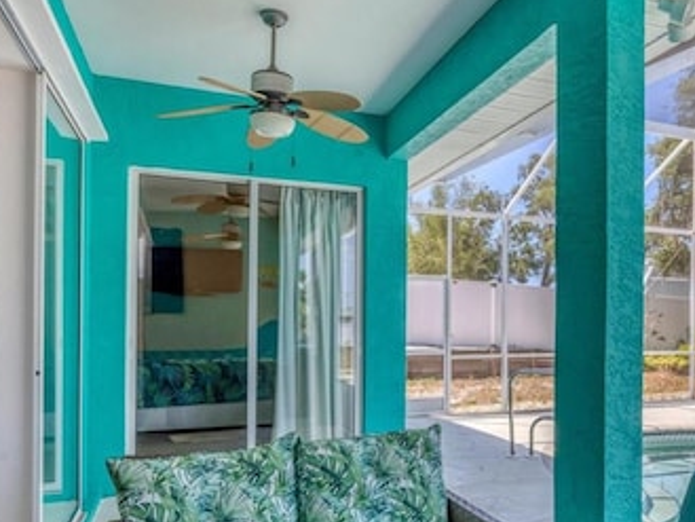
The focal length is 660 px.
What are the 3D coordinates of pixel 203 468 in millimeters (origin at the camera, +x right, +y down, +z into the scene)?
(-457, 689, 2286)

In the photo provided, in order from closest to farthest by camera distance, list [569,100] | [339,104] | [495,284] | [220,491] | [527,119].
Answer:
[220,491] < [569,100] < [339,104] < [527,119] < [495,284]

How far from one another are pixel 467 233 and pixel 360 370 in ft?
12.0

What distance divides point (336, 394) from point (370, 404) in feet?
0.94

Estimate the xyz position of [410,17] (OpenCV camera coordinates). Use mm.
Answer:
(368, -1313, 3686)

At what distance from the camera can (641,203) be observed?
7.87 ft

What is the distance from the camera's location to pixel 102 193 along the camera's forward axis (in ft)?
16.5

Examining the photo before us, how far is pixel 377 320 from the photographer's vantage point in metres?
5.36

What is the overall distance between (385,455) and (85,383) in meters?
3.12

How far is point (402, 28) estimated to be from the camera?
3.84m

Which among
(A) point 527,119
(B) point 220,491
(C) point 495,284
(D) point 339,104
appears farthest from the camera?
(C) point 495,284

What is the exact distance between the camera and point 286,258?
5.36 m

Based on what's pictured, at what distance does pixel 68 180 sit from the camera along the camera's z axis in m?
4.54

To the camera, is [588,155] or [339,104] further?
[339,104]

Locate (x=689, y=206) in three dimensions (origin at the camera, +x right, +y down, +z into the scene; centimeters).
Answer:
(471, -78, 850)

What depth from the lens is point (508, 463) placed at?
5.45 m

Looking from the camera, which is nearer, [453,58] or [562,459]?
[562,459]

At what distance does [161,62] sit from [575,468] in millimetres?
3696

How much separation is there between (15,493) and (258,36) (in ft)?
8.91

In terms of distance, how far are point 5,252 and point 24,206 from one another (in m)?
0.23

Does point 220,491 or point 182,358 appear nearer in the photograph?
point 220,491

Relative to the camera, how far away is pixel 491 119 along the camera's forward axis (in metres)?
4.76

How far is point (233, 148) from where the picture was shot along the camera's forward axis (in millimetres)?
5255
